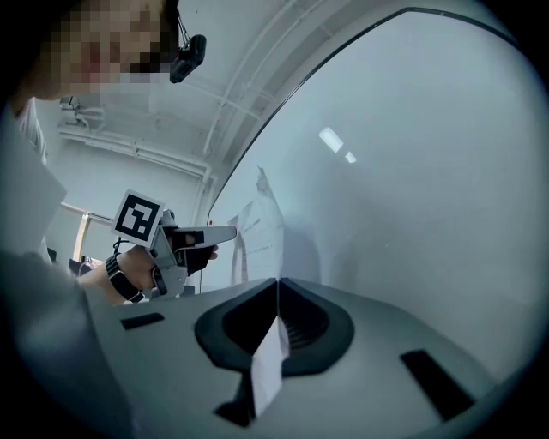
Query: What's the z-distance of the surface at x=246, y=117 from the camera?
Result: Approximately 1.715 metres.
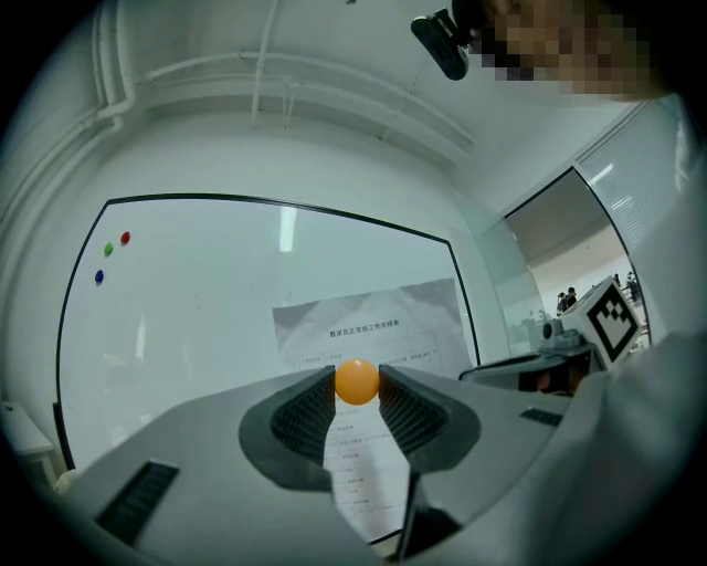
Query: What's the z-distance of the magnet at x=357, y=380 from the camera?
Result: Approximately 0.103 metres.
